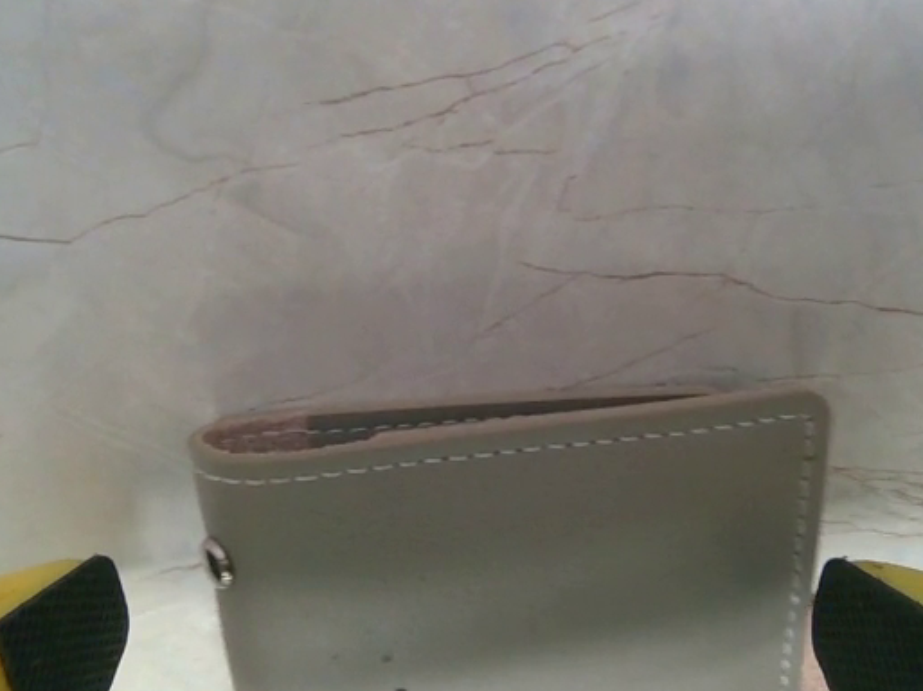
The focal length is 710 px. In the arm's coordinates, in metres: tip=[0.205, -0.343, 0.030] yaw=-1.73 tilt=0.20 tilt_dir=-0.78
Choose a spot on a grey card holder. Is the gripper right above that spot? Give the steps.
Grey card holder: pixel (510, 582)
Going straight down, the gripper lands at: (468, 595)
Offset right in the image ≈ 0.006 m
Offset up in the image ≈ 0.002 m
Image right, in the arm's axes = (cos(yaw), sin(yaw)) = (cos(-1.73), sin(-1.73)) = (-0.159, -0.987)
Image up, in the arm's axes = (-sin(yaw), cos(yaw)) = (0.987, -0.159)
Move = offset right × image right + offset up × image up = 0.006 × (-0.159, -0.987) + 0.002 × (0.987, -0.159) = (0.001, -0.006) m
New position = tip + move = (0.205, -0.343) + (0.001, -0.006) = (0.206, -0.349) m
Length of the move = √(0.001² + (-0.006)²) = 0.006 m
Lined up (within 0.02 m)? 0.006 < 0.02, so yes
